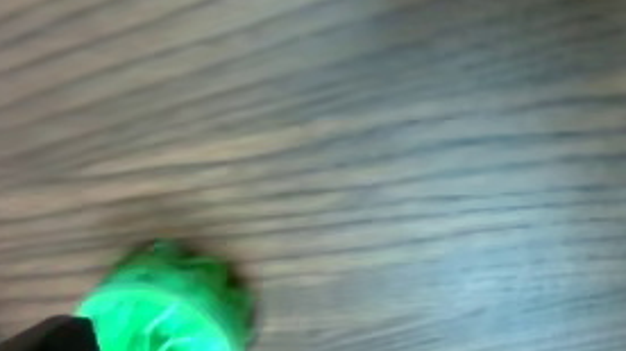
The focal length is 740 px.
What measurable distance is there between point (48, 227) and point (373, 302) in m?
0.11

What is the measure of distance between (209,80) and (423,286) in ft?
0.30

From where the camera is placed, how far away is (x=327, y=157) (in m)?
0.22

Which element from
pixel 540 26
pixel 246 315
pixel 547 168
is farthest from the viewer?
pixel 246 315

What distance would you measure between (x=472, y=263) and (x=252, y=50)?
3.60 inches

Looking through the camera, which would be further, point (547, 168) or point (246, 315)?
point (246, 315)

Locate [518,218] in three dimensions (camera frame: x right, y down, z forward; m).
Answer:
(0.060, 0.013, 0.211)

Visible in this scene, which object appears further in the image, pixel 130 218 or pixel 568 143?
pixel 130 218

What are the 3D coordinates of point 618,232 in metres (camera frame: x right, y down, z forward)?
(0.088, 0.017, 0.205)

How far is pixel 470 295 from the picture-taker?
0.23 m

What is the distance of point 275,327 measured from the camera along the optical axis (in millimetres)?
258

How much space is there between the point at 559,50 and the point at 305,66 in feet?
0.23

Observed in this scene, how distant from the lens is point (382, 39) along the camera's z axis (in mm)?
194

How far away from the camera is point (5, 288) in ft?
0.92

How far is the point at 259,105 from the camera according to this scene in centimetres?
21.5

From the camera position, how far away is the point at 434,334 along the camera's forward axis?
0.24 metres

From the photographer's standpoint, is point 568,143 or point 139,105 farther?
point 139,105

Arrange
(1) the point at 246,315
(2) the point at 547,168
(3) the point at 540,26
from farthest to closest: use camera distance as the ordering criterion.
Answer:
1. (1) the point at 246,315
2. (2) the point at 547,168
3. (3) the point at 540,26

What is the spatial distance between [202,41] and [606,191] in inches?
4.75

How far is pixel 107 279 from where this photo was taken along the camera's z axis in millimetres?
242

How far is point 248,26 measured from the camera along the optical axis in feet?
0.67

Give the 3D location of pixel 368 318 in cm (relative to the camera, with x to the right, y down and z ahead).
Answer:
(1.9, 4.6, 24.5)

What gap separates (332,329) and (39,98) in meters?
0.12
